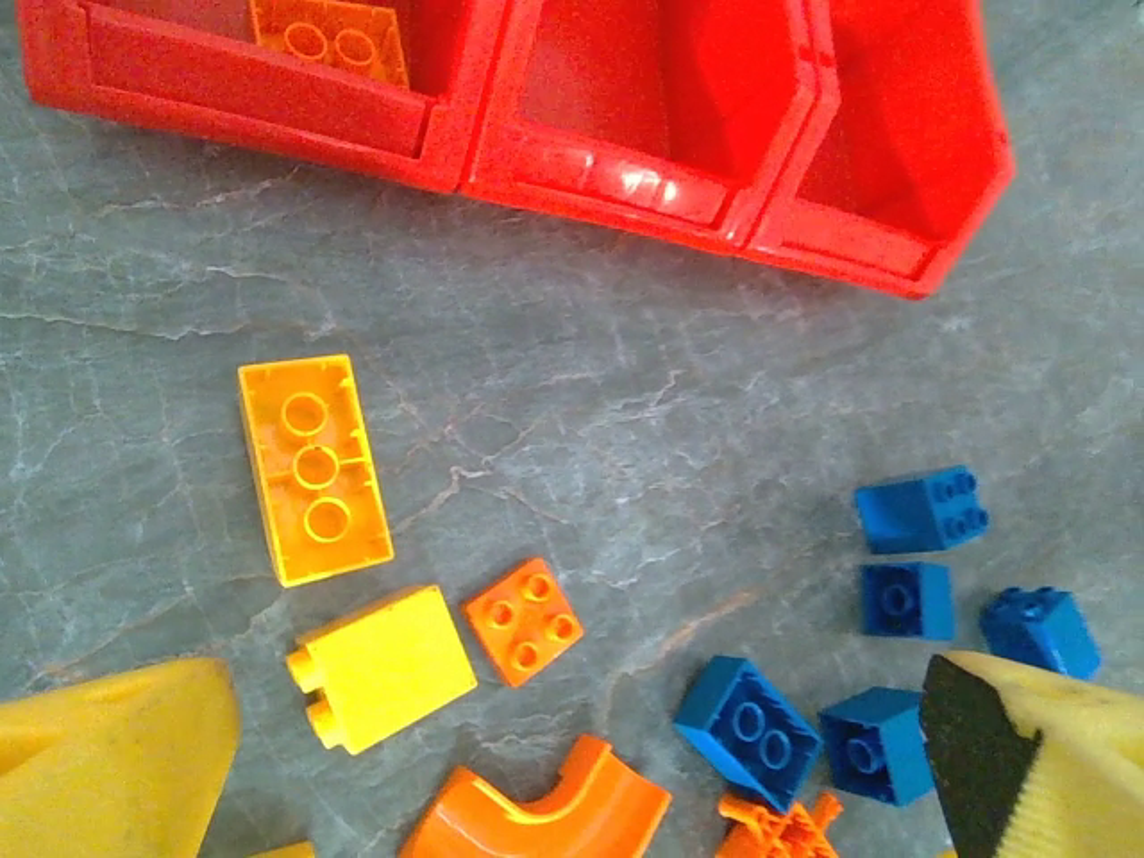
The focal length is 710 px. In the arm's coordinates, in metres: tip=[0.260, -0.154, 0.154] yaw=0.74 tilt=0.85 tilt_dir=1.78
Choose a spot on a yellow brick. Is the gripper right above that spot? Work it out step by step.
Yellow brick: at (381, 669)
Going straight down, the gripper lands at: (370, 653)
Offset right in the picture ~ 0.002 m
Offset up in the picture ~ -0.005 m
Picture right, in the arm's axes = (cos(yaw), sin(yaw)) = (cos(0.74), sin(0.74)) = (0.738, 0.674)
Picture up, in the arm's axes = (-sin(yaw), cos(yaw)) = (-0.674, 0.738)
Move = offset right * picture right + offset up * picture up = 0.002 * (0.738, 0.674) + (-0.005) * (-0.674, 0.738) = (0.005, -0.002) m
New position = tip + move = (0.260, -0.154) + (0.005, -0.002) = (0.265, -0.156) m
Distance to move = sqrt(0.005**2 + (-0.002)**2) = 0.005 m
Lined up (within 0.02 m)? 0.005 < 0.02, so yes
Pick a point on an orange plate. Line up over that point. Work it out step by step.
Orange plate: at (522, 619)
Going straight down, the gripper lands at: (370, 653)
Offset right in the picture ~ 0.055 m
Offset up in the picture ~ 0.008 m
Picture right, in the arm's axes = (cos(yaw), sin(yaw)) = (cos(0.74), sin(0.74)) = (0.738, 0.674)
Picture up, in the arm's axes = (-sin(yaw), cos(yaw)) = (-0.674, 0.738)
Move = offset right * picture right + offset up * picture up = 0.055 * (0.738, 0.674) + 0.008 * (-0.674, 0.738) = (0.035, 0.043) m
New position = tip + move = (0.260, -0.154) + (0.035, 0.043) = (0.295, -0.111) m
Distance to move = sqrt(0.035**2 + 0.043**2) = 0.055 m
Lined up to begin with (within 0.02 m)? 0.055 >= 0.02, so no
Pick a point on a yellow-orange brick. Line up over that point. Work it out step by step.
Yellow-orange brick: at (315, 467)
Going straight down, the gripper lands at: (370, 653)
Offset right in the picture ~ -0.017 m
Offset up in the picture ~ 0.052 m
Picture right, in the arm's axes = (cos(yaw), sin(yaw)) = (cos(0.74), sin(0.74)) = (0.738, 0.674)
Picture up, in the arm's axes = (-sin(yaw), cos(yaw)) = (-0.674, 0.738)
Move = offset right * picture right + offset up * picture up = -0.017 * (0.738, 0.674) + 0.052 * (-0.674, 0.738) = (-0.048, 0.027) m
New position = tip + move = (0.260, -0.154) + (-0.048, 0.027) = (0.212, -0.127) m
Distance to move = sqrt((-0.048)**2 + 0.027**2) = 0.055 m
Lined up to begin with (within 0.02 m)? 0.055 >= 0.02, so no
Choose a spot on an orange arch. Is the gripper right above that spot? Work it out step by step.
Orange arch: at (537, 814)
Going straight down, the gripper lands at: (370, 653)
Offset right in the picture ~ 0.057 m
Offset up in the picture ~ -0.051 m
Picture right, in the arm's axes = (cos(yaw), sin(yaw)) = (cos(0.74), sin(0.74)) = (0.738, 0.674)
Picture up, in the arm's axes = (-sin(yaw), cos(yaw)) = (-0.674, 0.738)
Move = offset right * picture right + offset up * picture up = 0.057 * (0.738, 0.674) + (-0.051) * (-0.674, 0.738) = (0.076, 0.001) m
New position = tip + move = (0.260, -0.154) + (0.076, 0.001) = (0.336, -0.153) m
Distance to move = sqrt(0.076**2 + 0.001**2) = 0.076 m
Lined up (within 0.02 m)? 0.076 >= 0.02, so no
